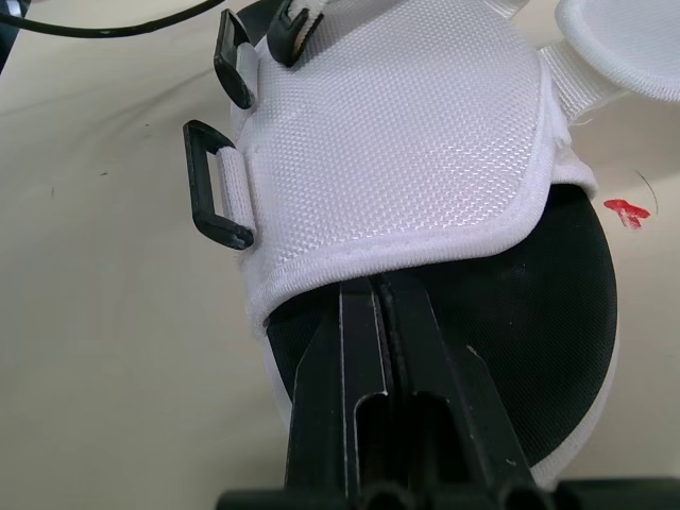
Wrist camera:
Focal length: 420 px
Find the depth of point <390, 40>. Use cm. Round it. Spell it out.
=> eleven centimetres
How far away from the viewer does point <133, 100> sit in cm? Round it. Spell it out.
=> twenty-two centimetres
What is the Euclidean distance between point <300, 397> and point <390, 40> in cm? Round it. Spell it out.
=> ten centimetres
What is the true 3D distance from point <133, 100> to point <353, 147> in cm? Round it. Spell it out.
=> seventeen centimetres
